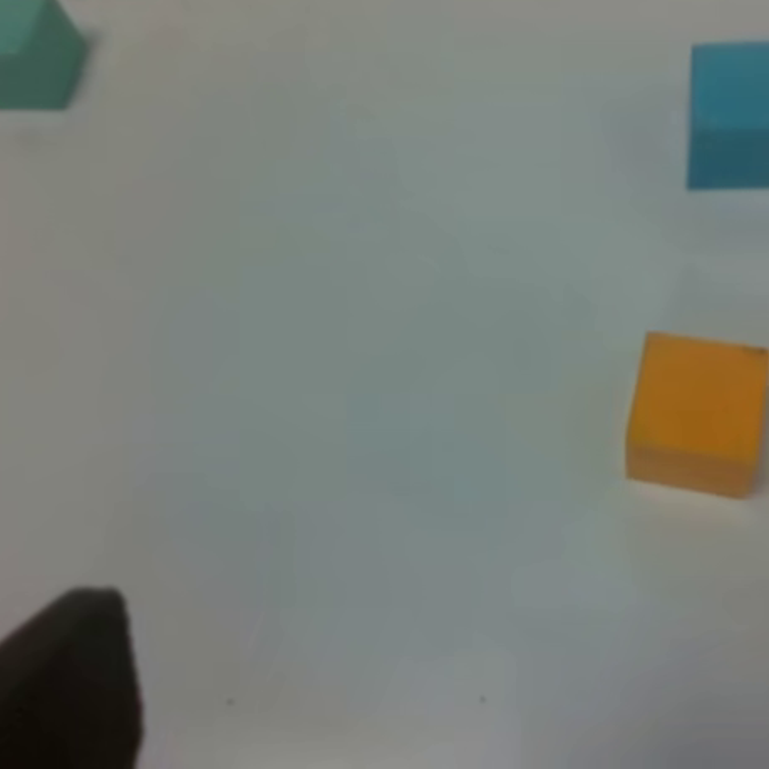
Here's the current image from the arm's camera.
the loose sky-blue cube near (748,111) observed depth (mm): 366
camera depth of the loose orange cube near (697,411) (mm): 322
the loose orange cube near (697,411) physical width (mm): 41
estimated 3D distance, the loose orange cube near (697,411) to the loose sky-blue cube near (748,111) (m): 0.118
